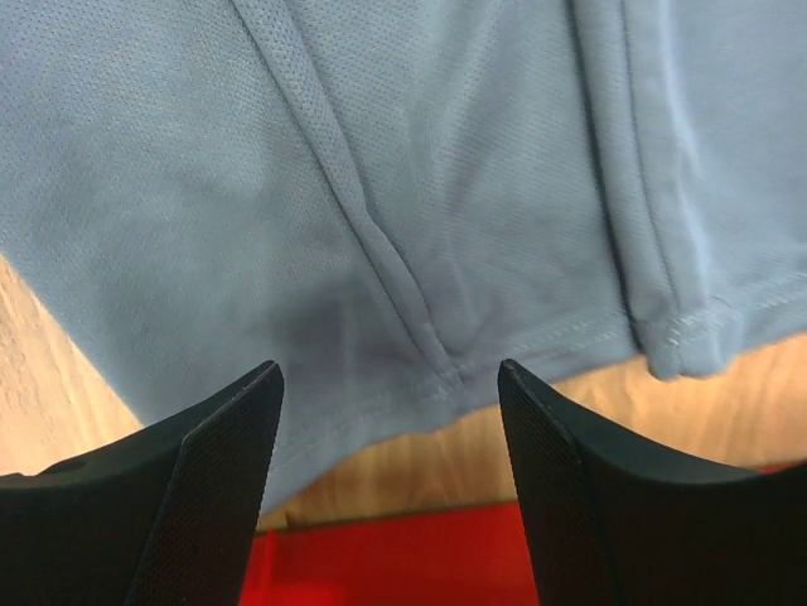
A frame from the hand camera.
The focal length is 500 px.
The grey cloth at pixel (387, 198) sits 2in from the gripper's fingertips.
